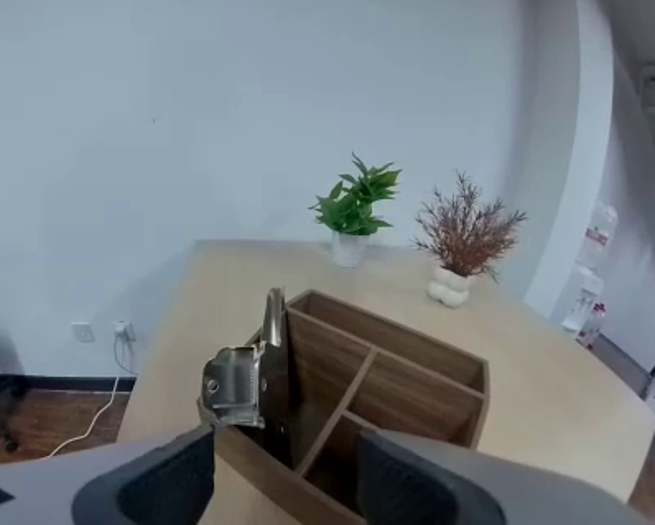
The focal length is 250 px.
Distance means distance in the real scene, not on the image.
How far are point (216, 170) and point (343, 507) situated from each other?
85.1cm

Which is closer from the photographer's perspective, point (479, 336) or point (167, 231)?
point (479, 336)

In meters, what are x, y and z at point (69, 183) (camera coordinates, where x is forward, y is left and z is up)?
(0.561, 0.827, 0.310)

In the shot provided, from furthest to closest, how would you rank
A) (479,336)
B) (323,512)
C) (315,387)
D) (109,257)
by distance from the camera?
(109,257), (479,336), (315,387), (323,512)

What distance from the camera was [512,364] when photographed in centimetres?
39.1

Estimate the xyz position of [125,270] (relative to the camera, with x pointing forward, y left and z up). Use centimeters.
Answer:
(72.5, 72.3, -0.5)

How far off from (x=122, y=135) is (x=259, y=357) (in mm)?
872

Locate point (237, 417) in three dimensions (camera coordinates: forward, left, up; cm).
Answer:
(12.3, 5.2, -9.2)

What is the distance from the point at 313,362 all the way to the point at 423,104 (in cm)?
102.4

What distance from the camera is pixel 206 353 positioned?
302 mm

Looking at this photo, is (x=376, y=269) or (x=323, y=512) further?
(x=376, y=269)

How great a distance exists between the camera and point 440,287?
579mm

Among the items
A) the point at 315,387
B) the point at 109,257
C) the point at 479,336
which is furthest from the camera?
the point at 109,257

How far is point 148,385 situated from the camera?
0.738 feet

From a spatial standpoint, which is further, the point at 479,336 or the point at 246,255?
the point at 246,255

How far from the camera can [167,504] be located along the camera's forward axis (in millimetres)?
47

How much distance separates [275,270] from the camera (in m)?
0.619

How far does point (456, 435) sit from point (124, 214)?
97.8 centimetres

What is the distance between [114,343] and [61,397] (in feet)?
2.042

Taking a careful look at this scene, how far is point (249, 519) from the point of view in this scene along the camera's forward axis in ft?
0.412

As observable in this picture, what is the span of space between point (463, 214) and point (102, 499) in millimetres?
641

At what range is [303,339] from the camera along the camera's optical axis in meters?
0.226

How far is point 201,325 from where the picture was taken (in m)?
0.359
